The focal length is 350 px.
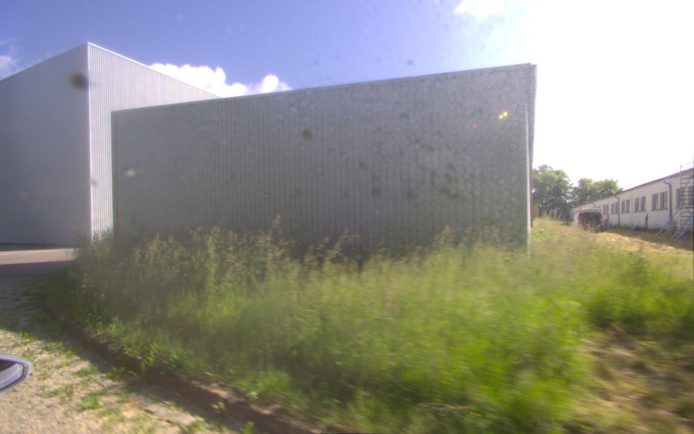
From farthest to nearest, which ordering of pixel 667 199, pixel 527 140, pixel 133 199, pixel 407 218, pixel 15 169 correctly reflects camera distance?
pixel 15 169 > pixel 667 199 > pixel 133 199 > pixel 407 218 > pixel 527 140

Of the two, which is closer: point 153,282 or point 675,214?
point 153,282

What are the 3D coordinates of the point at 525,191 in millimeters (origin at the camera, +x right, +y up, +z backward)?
(3690, 631, -7375)

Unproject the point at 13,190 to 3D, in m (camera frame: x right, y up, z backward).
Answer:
(-30.00, 2.87, -31.92)

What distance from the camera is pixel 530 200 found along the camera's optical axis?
7390mm

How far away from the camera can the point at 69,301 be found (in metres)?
6.19

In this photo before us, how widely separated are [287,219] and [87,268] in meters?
4.72

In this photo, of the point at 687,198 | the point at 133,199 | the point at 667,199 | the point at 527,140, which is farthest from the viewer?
the point at 667,199

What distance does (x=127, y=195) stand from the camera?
13.4 metres

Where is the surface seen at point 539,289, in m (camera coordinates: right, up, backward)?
(2.52, -0.83, -4.65)

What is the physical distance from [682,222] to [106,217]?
130 feet

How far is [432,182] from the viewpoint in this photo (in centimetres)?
821

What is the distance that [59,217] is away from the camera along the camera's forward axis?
2835cm

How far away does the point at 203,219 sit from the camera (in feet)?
38.1

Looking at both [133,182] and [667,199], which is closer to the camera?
[133,182]

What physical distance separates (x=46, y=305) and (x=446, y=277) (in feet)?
24.6

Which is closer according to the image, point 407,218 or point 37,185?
point 407,218

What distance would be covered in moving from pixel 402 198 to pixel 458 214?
53.4 inches

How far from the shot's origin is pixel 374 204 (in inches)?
350

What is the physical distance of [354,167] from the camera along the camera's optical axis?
9117 mm

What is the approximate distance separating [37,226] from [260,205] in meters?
30.5

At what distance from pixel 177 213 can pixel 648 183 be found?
1525 inches

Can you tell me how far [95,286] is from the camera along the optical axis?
6450 millimetres
